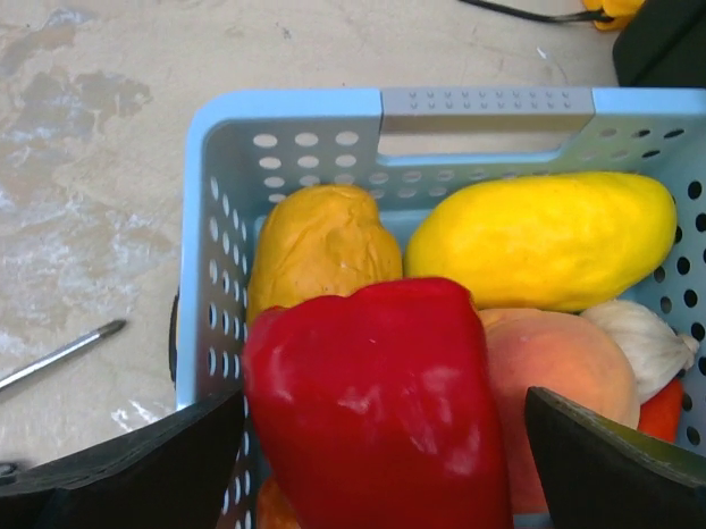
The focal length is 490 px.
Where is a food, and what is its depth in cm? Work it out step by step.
Position in the image: (369, 392)
Opposite edges: (262, 446), (494, 403)
Size in pixels = sqrt((494 - 262)^2 + (446 - 403)^2) = 236 px
Real size: about 5.7 cm
Distance from the camera = focal length * real size / size in pixels = 490 * 5.7 / 236 = 11.8 cm
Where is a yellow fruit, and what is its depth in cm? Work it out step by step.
Position in the image: (546, 241)
Opposite edges: (405, 254), (673, 234)
Size in pixels = sqrt((673 - 405)^2 + (254 - 234)^2) = 269 px
Real size: about 11.5 cm
Distance from the camera = focal length * real size / size in pixels = 490 * 11.5 / 269 = 20.9 cm
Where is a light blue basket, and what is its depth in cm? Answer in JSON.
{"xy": [276, 141], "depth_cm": 17.8}
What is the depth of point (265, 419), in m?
0.117
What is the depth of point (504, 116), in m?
0.179
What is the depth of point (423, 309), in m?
0.122
